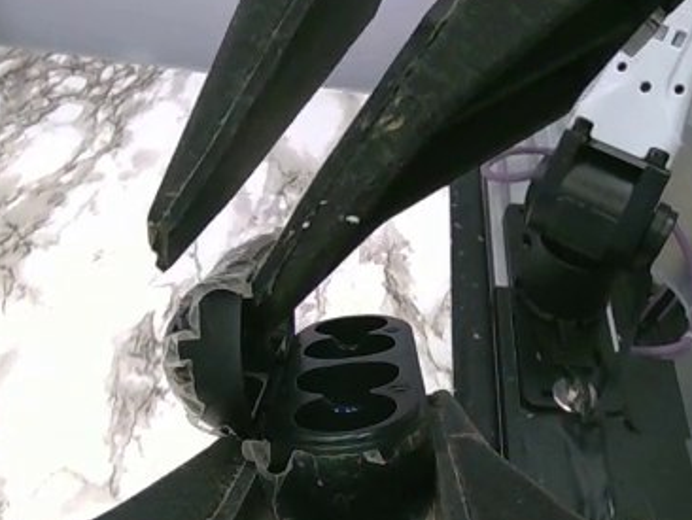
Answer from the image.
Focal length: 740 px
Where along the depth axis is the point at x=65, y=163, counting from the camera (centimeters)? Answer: 61.2 cm
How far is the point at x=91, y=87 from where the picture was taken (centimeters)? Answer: 68.7 cm
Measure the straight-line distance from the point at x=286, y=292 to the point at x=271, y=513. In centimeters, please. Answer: 3.6 cm
